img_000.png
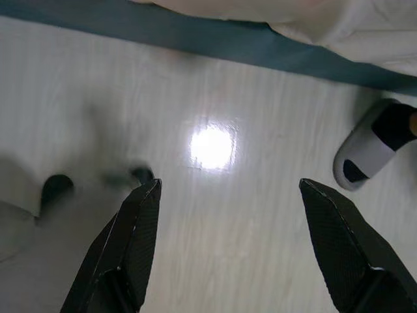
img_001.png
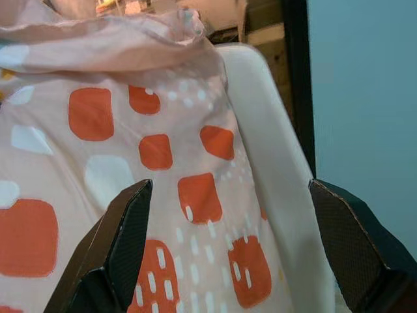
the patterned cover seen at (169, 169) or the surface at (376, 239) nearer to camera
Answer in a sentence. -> That's the surface at (376, 239).
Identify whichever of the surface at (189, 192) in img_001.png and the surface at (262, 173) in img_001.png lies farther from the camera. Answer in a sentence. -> It's the surface at (262, 173) in img_001.png.
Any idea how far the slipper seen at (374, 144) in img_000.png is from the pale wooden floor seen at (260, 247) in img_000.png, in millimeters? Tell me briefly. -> Around 362 millimetres, point to point.
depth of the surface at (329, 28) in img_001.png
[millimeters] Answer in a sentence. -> I'd estimate 334 millimetres.
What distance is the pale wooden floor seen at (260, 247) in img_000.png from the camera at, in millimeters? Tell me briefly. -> Maybe 665 millimetres.
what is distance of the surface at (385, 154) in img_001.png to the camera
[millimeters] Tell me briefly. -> 425 millimetres or so.
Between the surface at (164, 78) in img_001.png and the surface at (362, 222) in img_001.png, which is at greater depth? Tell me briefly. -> The surface at (164, 78) in img_001.png, by depth.
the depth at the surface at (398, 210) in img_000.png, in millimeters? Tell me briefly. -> Roughly 681 millimetres.
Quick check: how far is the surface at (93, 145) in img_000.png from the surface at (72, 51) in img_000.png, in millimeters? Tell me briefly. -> Just about 200 millimetres.
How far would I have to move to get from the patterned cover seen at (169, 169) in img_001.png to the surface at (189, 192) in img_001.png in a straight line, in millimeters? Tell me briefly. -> Straight line: 33 millimetres.
